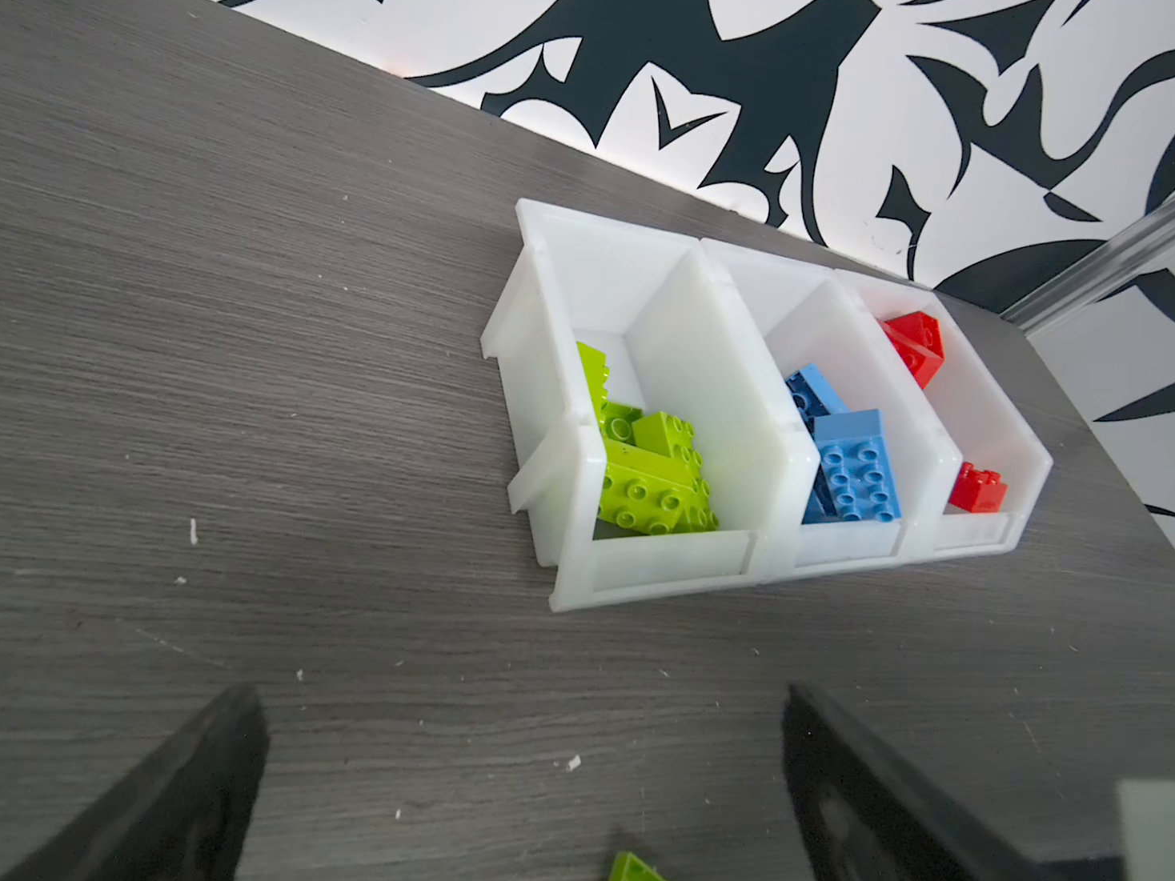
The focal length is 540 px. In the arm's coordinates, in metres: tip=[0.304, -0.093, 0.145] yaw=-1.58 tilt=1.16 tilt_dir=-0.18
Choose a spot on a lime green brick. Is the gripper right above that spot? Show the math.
Lime green brick: pixel (660, 431)
Going straight down, the gripper lands at: (373, 792)
Gap right in the picture ≈ 0.121 m
Gap up in the picture ≈ 0.150 m
Picture right, in the arm's axes = (cos(yaw), sin(yaw)) = (cos(-1.58), sin(-1.58)) = (-0.009, -1.000)
Picture up, in the arm's axes = (-sin(yaw), cos(yaw)) = (1.000, -0.009)
Move = gap right × picture right + gap up × picture up = 0.121 × (-0.009, -1.000) + 0.150 × (1.000, -0.009) = (0.149, -0.122) m
Target = tip + move = (0.304, -0.093) + (0.149, -0.122) = (0.453, -0.215) m
Distance to move = √(0.149² + (-0.122)²) = 0.193 m
Lined up (within 0.02 m)? 0.193 ≥ 0.02, so no
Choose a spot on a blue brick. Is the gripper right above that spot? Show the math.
Blue brick: pixel (847, 435)
Going straight down, the gripper lands at: (373, 792)
Gap right in the picture ≈ 0.211 m
Gap up in the picture ≈ 0.146 m
Picture right, in the arm's axes = (cos(yaw), sin(yaw)) = (cos(-1.58), sin(-1.58)) = (-0.009, -1.000)
Picture up, in the arm's axes = (-sin(yaw), cos(yaw)) = (1.000, -0.009)
Move = gap right × picture right + gap up × picture up = 0.211 × (-0.009, -1.000) + 0.146 × (1.000, -0.009) = (0.144, -0.212) m
Target = tip + move = (0.304, -0.093) + (0.144, -0.212) = (0.448, -0.305) m
Distance to move = √(0.144² + (-0.212)²) = 0.256 m
Lined up (within 0.02 m)? 0.256 ≥ 0.02, so no
